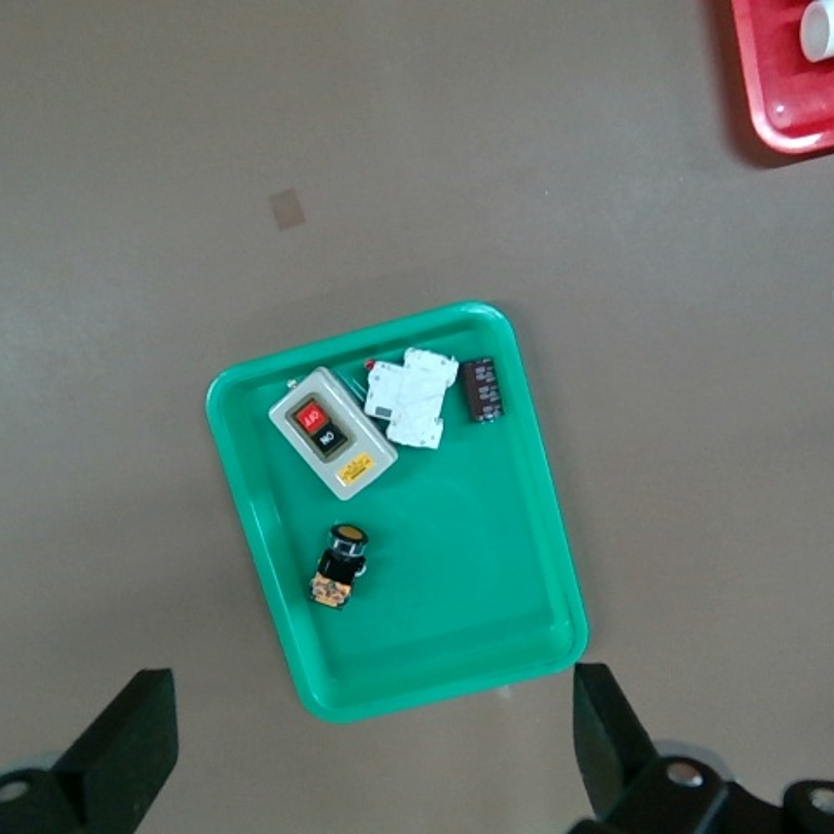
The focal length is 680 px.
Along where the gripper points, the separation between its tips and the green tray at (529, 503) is 0.422 m.
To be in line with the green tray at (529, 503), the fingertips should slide 0.104 m right.
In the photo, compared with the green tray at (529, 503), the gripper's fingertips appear lower.
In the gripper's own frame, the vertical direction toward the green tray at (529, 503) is down.
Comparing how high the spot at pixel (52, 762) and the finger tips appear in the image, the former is lower.
